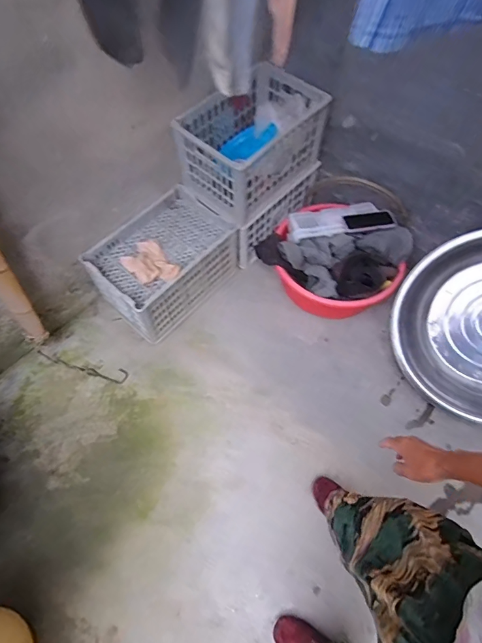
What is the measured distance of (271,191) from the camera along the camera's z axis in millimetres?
1290

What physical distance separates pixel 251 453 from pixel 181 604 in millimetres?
419

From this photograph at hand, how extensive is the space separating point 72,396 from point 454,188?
1.373 meters

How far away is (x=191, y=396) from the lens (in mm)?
1262

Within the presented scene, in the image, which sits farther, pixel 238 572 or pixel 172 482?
pixel 172 482

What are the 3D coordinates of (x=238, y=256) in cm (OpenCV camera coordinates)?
(-1.1, -24.1, 143.0)

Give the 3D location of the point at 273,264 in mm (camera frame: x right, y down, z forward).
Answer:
(110, -195, 1318)

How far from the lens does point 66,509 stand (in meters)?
1.100

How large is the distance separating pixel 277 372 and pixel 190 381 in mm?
299

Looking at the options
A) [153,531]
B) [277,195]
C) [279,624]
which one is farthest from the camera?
[277,195]

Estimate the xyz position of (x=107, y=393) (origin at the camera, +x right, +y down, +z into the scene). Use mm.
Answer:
(-439, 235, 1270)

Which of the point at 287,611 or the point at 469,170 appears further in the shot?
the point at 469,170

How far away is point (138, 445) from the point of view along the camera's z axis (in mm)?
1200

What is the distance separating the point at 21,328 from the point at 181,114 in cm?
81.2

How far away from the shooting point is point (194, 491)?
116.3 centimetres

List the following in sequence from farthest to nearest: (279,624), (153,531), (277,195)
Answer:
(277,195) > (153,531) > (279,624)

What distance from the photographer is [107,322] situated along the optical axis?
1.392 meters

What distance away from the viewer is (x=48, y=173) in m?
1.021

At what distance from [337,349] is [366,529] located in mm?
824

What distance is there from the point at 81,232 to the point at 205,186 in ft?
1.395

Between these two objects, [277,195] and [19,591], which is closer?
[19,591]

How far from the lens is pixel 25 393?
1266 mm

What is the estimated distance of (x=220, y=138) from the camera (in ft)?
4.390
